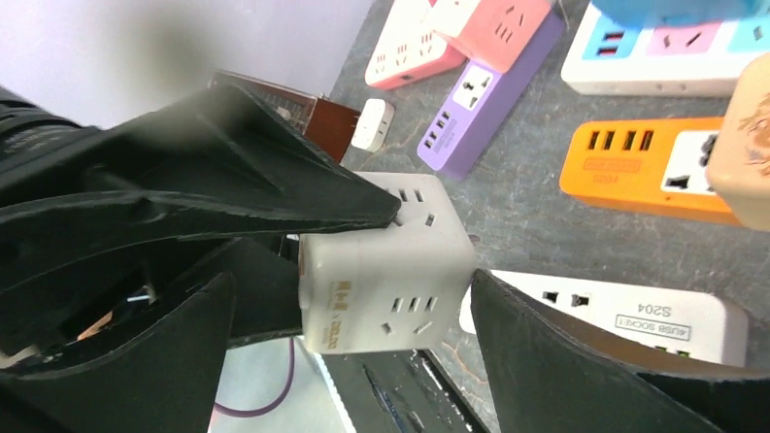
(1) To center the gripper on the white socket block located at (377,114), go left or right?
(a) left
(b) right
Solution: b
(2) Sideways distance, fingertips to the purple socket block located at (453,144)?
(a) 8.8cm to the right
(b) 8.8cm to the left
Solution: a
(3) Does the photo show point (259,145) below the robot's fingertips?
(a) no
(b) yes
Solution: a
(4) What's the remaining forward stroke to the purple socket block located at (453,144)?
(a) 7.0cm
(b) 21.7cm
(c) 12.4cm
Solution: b
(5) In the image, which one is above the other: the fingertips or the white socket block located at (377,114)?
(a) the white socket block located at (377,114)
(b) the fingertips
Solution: a
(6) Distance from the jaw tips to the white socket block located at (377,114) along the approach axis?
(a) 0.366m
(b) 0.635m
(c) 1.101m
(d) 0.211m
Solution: a
